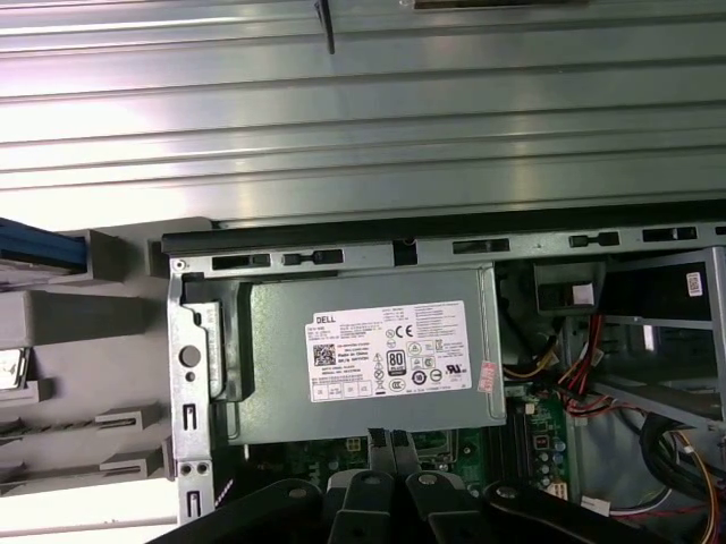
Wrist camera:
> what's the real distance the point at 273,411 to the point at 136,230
0.236 m
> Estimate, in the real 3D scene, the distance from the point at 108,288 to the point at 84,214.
0.068 m
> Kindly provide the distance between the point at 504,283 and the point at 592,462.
0.164 m
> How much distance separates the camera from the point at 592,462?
0.364 m
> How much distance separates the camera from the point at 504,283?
0.368 m
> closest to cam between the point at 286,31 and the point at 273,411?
the point at 273,411
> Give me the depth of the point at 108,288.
0.363 m
